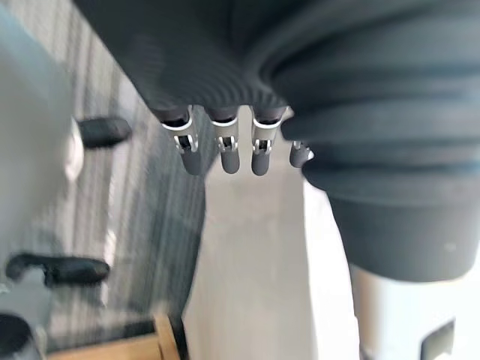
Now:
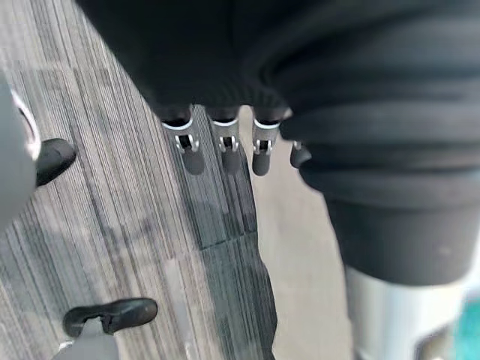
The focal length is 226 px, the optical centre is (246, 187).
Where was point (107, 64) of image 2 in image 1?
hidden
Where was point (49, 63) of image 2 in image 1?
hidden
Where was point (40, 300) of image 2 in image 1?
out of view
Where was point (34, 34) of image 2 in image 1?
out of view
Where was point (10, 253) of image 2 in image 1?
out of view
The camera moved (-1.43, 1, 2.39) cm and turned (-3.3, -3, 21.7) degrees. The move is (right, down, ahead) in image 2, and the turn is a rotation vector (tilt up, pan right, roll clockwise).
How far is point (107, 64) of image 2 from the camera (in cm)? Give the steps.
Same point in image 1: hidden, so can't triangulate
Depth ~ 52.6 cm
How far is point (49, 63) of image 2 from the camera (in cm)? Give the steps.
Same point in image 1: hidden, so can't triangulate
Depth ~ 48.7 cm
